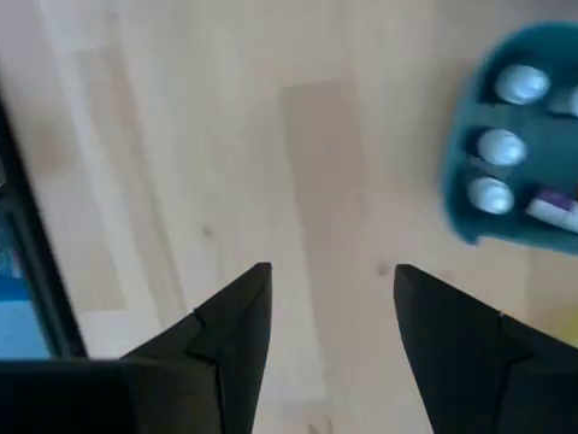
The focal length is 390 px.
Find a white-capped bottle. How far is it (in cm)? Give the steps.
Location: (523, 83)
Edge pixels: (522, 65), (522, 104)
Apparent span = 104 - 65 = 39 px
Real span ≈ 1.8 cm
Depth = focal length · real span / apparent span = 390 · 1.8 / 39 = 18.0 cm
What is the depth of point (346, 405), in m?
0.298
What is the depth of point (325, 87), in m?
0.236
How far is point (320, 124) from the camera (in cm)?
24.3
